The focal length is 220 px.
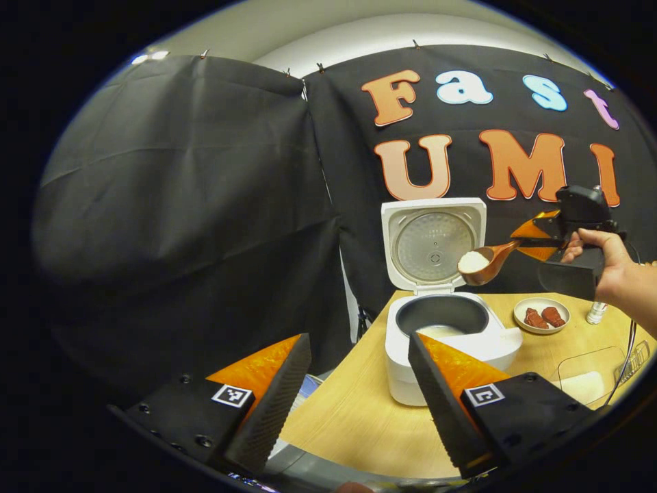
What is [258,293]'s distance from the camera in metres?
0.707

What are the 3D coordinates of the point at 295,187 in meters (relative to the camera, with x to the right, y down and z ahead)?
(-0.135, -0.266, 0.850)

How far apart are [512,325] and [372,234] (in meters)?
0.755

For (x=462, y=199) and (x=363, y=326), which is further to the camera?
(x=363, y=326)

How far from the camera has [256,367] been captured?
98mm

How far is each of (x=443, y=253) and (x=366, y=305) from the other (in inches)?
31.63

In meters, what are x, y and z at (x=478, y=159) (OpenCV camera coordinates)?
(0.532, -0.366, 0.600)

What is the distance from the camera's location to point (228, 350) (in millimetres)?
591

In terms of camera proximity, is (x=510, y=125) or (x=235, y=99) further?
(x=235, y=99)

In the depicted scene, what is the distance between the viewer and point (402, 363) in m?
0.263

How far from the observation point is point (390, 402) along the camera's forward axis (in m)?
0.329

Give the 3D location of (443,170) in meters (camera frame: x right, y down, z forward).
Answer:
(0.426, -0.333, 0.705)

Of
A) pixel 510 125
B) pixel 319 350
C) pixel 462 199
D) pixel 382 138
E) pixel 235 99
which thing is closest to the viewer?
pixel 462 199

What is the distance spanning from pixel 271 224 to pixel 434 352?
2.346 feet

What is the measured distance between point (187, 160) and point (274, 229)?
41.1 centimetres

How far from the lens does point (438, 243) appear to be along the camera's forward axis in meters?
0.449

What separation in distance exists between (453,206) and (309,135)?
822 mm

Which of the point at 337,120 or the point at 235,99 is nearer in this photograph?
the point at 235,99

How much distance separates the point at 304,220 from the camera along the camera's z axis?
34.97 inches

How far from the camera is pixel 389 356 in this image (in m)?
0.285

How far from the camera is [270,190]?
747 millimetres

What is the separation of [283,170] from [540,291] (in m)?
1.166

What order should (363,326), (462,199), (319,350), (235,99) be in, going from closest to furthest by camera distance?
1. (462,199)
2. (235,99)
3. (319,350)
4. (363,326)
